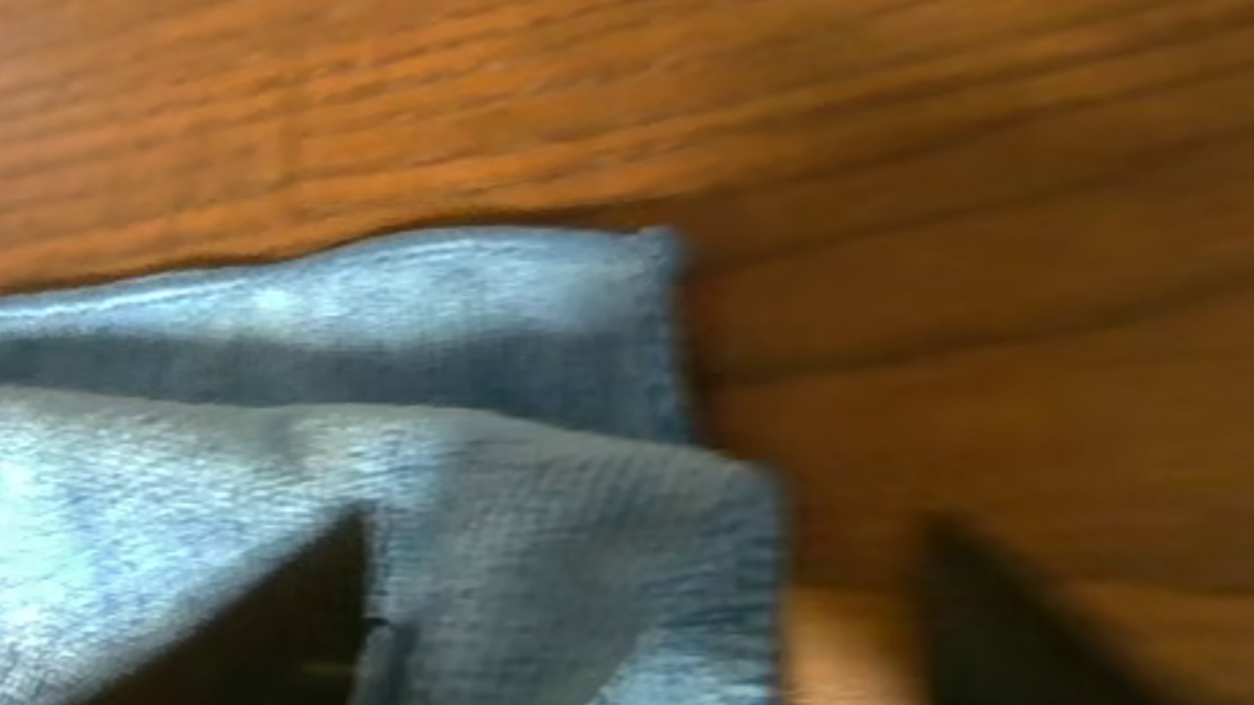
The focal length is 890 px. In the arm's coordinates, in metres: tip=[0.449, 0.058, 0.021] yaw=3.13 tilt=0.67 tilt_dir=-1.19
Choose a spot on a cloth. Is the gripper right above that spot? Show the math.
Cloth: pixel (72, 453)
Going straight down, the gripper lands at: (686, 548)
Offset right in the picture ~ -0.107 m
Offset up in the picture ~ 0.010 m
Picture right, in the arm's axes = (cos(yaw), sin(yaw)) = (cos(3.13), sin(3.13)) = (-1.000, 0.012)
Picture up, in the arm's axes = (-sin(yaw), cos(yaw)) = (-0.012, -1.000)
Move = offset right * picture right + offset up * picture up = -0.107 * (-1.000, 0.012) + 0.010 * (-0.012, -1.000) = (0.107, -0.011) m
Target = tip + move = (0.449, 0.058) + (0.107, -0.011) = (0.556, 0.047) m
Length of the move = sqrt(0.107**2 + (-0.011)**2) = 0.108 m
Lined up (within 0.02 m)? 0.108 >= 0.02, so no
